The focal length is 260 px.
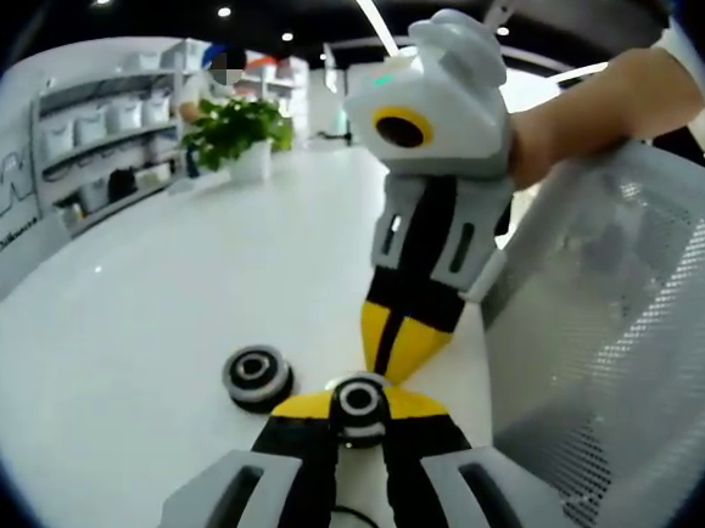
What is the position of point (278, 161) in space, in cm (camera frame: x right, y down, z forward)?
(-38.5, -53.7, 123.5)

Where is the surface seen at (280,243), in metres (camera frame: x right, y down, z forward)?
(-0.094, -0.026, 0.328)

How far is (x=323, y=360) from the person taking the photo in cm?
16.5

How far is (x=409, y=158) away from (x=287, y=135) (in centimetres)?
73.0

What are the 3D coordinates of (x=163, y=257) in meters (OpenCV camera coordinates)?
(-0.286, -0.012, 0.317)

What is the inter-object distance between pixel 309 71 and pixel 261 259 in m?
5.34

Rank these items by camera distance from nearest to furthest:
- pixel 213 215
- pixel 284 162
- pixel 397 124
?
pixel 397 124 → pixel 213 215 → pixel 284 162

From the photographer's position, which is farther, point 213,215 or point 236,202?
point 236,202

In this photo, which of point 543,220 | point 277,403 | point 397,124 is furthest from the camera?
point 543,220

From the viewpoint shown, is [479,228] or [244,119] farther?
[244,119]

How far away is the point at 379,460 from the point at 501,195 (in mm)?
147

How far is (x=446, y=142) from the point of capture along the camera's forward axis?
3.93 inches

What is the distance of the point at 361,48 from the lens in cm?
376.0

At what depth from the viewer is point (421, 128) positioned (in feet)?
0.32

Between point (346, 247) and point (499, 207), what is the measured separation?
21.6 cm

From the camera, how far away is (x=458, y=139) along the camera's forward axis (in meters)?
0.10

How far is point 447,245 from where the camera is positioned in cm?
12.4

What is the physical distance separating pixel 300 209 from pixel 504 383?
1.354 ft

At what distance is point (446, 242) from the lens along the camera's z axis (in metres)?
0.12

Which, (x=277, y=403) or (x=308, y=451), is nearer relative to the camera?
(x=308, y=451)

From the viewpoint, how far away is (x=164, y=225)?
0.46 metres

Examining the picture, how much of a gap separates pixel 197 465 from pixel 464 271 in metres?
0.18

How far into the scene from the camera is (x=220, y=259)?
298 mm
